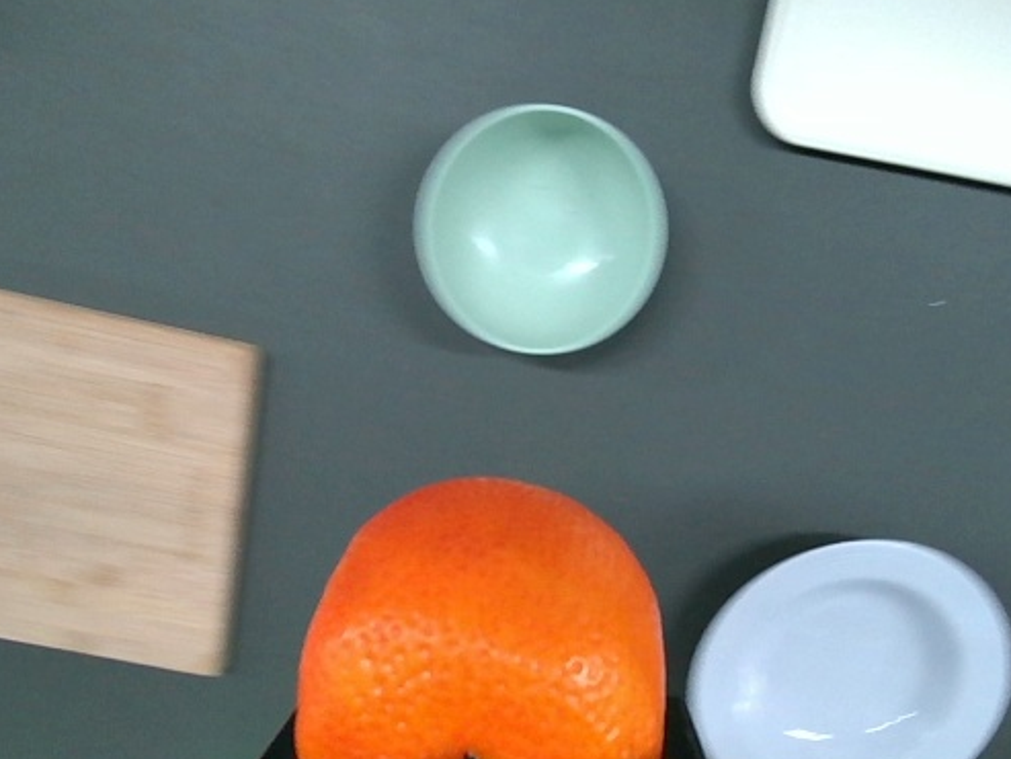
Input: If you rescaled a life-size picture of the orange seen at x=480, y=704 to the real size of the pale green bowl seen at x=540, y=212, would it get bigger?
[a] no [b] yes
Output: b
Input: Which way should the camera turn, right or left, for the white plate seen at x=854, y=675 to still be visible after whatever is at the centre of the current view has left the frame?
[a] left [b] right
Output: b
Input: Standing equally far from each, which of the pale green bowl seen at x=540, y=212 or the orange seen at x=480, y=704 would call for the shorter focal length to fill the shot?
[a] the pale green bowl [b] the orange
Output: a
